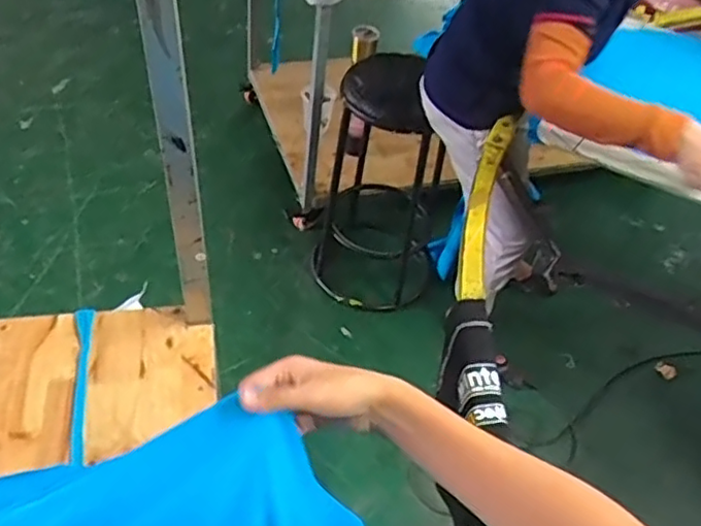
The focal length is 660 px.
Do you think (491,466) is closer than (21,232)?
Yes

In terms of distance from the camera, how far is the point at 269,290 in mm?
1843

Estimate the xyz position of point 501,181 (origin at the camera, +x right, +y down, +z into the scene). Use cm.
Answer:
(32.4, -17.6, 140.6)

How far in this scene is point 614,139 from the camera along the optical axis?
1.158 meters

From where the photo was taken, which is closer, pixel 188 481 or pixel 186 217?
pixel 188 481

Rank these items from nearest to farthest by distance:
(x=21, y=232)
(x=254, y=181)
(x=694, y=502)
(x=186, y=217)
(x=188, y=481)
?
(x=188, y=481)
(x=186, y=217)
(x=694, y=502)
(x=21, y=232)
(x=254, y=181)

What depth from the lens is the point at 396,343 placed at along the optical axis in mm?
1920

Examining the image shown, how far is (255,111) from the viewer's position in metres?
2.342

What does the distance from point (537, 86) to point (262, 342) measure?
1044mm

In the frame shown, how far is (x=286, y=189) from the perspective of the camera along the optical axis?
227.6 centimetres

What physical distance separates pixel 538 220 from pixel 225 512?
1159 mm

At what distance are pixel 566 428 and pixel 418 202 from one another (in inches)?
29.38

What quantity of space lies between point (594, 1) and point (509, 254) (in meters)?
0.702

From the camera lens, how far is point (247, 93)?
240.4 cm

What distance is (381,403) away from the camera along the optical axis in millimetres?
537

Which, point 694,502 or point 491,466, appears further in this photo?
point 694,502

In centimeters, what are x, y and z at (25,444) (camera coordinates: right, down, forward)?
(-34.9, 19.4, 70.4)

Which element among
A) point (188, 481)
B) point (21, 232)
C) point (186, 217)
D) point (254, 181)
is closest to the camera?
point (188, 481)

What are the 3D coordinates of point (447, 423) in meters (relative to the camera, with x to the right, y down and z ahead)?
(0.079, 0.131, 0.534)

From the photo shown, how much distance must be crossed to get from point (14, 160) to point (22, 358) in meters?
1.686

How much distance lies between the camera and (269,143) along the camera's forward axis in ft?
7.494

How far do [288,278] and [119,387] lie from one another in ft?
3.641

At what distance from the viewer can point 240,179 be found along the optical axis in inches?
91.08
